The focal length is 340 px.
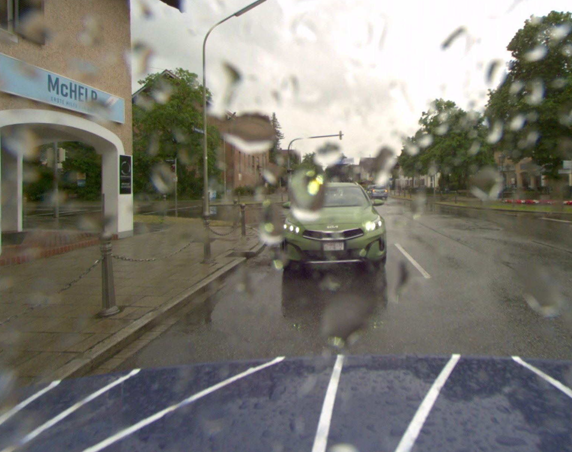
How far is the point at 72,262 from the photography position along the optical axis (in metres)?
7.56

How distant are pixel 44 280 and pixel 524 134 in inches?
982

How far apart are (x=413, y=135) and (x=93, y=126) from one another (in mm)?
57636

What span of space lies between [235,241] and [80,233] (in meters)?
5.03

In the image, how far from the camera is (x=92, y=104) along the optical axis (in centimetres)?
798

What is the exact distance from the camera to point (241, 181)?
48.4m

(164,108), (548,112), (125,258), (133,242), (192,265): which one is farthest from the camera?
(164,108)

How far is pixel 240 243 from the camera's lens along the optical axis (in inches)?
358

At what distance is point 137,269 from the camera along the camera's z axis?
22.5ft

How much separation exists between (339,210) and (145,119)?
2805 centimetres

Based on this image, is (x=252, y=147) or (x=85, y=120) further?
(x=252, y=147)

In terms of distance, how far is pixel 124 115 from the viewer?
29.9ft

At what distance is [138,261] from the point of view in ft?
24.5

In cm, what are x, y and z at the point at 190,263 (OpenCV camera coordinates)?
(-177, 70, 727)

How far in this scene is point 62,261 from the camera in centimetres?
761

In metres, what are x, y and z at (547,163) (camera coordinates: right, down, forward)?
(19.18, -4.47, 21.77)

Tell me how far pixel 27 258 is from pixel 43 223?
29.8 ft

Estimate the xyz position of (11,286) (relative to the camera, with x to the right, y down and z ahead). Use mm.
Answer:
(-4028, 844, 6068)

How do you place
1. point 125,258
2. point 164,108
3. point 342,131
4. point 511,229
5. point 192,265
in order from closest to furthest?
1. point 192,265
2. point 125,258
3. point 511,229
4. point 164,108
5. point 342,131

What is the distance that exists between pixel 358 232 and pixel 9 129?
19.9 feet

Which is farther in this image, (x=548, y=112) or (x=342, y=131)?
(x=342, y=131)

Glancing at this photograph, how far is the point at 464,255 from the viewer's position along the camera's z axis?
22.5 feet

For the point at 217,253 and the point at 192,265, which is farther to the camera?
the point at 217,253
